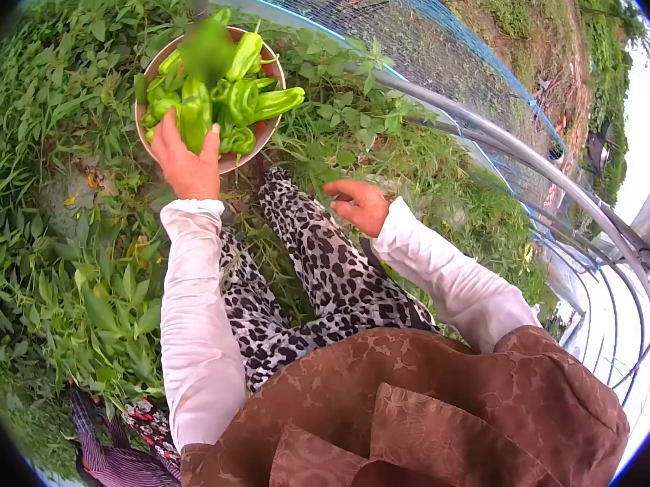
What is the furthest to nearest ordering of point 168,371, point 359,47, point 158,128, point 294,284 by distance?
1. point 294,284
2. point 359,47
3. point 158,128
4. point 168,371

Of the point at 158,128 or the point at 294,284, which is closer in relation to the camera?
the point at 158,128

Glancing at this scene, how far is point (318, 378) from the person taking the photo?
10.41 inches

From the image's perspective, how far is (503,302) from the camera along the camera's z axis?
9.70 inches

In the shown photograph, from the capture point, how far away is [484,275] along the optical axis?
11.64 inches

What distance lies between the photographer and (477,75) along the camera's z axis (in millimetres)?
1255

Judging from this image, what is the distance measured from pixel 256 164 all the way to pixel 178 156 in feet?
1.989

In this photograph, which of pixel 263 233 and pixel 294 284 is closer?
pixel 263 233

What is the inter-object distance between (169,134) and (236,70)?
16.8cm

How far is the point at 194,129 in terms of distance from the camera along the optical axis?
11.11 inches

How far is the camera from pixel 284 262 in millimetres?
714

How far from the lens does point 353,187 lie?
363 millimetres

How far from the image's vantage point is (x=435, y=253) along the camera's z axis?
31.8 centimetres

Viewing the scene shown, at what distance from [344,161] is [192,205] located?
1.447 ft

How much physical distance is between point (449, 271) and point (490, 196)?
1627 mm

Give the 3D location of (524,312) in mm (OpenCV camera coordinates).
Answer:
(243, 90, 226)

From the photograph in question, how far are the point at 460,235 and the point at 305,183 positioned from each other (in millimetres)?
970

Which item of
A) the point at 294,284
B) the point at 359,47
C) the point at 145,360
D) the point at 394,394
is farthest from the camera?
the point at 294,284

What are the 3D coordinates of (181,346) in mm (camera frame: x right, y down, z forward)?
(-155, 113, 221)

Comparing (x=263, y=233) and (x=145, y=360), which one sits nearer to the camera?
(x=145, y=360)

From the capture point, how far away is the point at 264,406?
8.08 inches

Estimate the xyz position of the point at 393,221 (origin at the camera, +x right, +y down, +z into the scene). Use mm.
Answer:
(93, -29, 329)

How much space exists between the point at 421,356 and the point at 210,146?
0.343 metres
